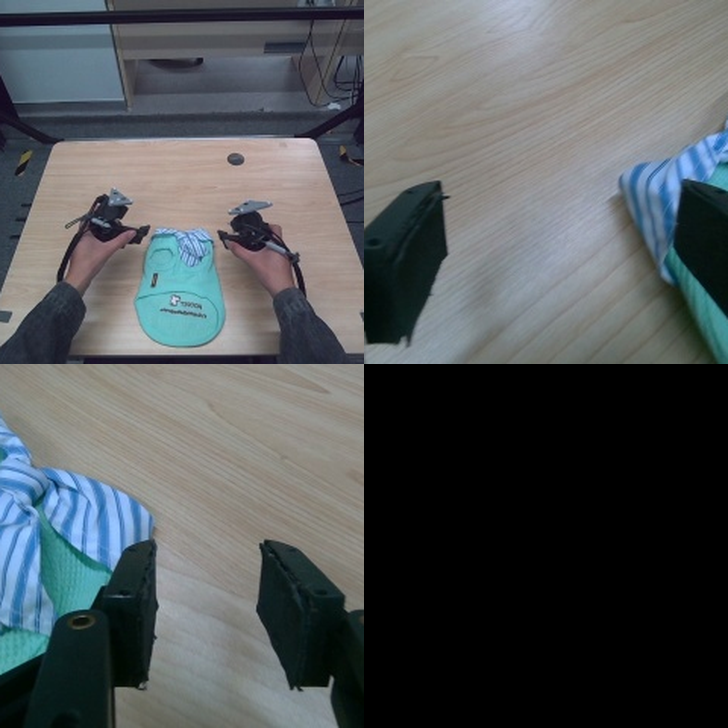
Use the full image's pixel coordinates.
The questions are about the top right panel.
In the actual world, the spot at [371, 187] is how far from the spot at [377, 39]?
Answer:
10.7 cm
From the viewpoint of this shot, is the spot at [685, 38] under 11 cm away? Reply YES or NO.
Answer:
NO
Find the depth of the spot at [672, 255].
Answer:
12.5 cm
